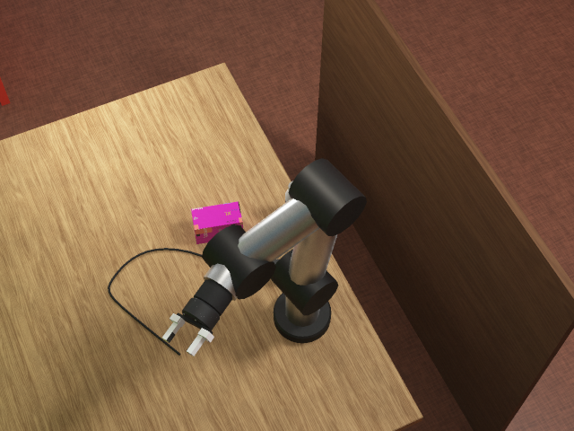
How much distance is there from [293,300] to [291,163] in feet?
4.399

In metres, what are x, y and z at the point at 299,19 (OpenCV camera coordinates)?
(0.049, -0.790, 3.668)

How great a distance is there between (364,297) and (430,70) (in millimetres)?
1022

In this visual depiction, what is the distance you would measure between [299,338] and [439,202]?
21.37 inches

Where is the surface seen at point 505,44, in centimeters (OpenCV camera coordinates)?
(86.5, -67.7, 360.7)

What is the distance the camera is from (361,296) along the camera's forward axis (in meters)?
3.028

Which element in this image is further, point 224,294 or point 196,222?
point 196,222

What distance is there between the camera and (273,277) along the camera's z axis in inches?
80.35

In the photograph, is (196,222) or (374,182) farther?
(374,182)

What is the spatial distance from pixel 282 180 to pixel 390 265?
682 millimetres

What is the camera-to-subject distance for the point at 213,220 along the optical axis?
2270mm

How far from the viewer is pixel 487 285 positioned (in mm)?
2294

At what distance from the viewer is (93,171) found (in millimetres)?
2432

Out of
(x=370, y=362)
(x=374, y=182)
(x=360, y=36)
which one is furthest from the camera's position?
(x=374, y=182)

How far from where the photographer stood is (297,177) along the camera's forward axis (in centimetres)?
178.7

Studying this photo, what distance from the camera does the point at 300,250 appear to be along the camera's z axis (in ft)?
6.267

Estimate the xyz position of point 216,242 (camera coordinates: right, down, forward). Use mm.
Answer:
(-144, 56, 1867)

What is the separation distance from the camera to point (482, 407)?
2641 mm

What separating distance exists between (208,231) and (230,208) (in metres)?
0.080

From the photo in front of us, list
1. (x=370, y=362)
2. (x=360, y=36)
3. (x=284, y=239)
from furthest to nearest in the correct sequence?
(x=360, y=36) > (x=370, y=362) > (x=284, y=239)

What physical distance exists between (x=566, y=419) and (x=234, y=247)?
1.477 m

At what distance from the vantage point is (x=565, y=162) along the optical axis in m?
3.314

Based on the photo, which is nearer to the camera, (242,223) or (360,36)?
(242,223)
